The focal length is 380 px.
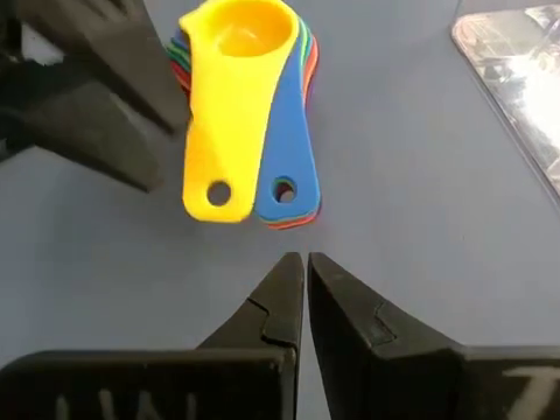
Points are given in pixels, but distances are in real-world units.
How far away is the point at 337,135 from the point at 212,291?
0.129 metres

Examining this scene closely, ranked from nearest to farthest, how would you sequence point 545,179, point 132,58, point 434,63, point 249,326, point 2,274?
point 249,326
point 132,58
point 2,274
point 545,179
point 434,63

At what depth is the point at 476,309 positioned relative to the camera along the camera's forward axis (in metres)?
0.199

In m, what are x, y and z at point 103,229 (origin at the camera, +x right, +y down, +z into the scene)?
(-0.100, 0.011, 0.213)

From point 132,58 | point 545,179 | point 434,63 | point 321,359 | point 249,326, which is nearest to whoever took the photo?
point 249,326

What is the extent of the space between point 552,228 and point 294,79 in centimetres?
17.6

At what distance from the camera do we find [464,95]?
27.5cm

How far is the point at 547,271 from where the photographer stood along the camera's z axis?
0.210m

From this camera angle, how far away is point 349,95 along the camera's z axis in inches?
10.68

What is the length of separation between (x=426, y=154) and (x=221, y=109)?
0.143 metres

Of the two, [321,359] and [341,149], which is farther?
[341,149]

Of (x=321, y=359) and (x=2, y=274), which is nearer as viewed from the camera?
(x=321, y=359)

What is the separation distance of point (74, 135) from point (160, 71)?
1.85 inches

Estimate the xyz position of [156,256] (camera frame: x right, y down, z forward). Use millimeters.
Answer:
(-68, 25, 207)

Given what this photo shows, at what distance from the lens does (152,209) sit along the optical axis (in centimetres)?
22.0

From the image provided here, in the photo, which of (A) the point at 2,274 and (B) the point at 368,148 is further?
(B) the point at 368,148

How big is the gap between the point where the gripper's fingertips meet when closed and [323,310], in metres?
0.025

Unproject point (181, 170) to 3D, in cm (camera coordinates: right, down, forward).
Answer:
(-6.1, -2.4, 23.5)

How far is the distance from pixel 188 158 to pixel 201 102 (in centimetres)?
2.9

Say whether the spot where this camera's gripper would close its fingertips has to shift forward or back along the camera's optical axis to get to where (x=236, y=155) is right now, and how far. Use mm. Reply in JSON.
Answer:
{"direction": "forward", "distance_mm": 59}

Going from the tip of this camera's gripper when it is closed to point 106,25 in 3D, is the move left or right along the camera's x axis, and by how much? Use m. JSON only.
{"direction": "left", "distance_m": 0.067}

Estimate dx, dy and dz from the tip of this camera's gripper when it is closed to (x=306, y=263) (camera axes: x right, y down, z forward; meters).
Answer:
(0.003, 0.008, 0.082)

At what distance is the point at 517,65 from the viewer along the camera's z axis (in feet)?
0.959

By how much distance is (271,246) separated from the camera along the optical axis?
21.2cm

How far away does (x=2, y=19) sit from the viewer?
0.378 feet

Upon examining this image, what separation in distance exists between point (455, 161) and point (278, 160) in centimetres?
13.8

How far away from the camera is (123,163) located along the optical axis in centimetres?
15.8
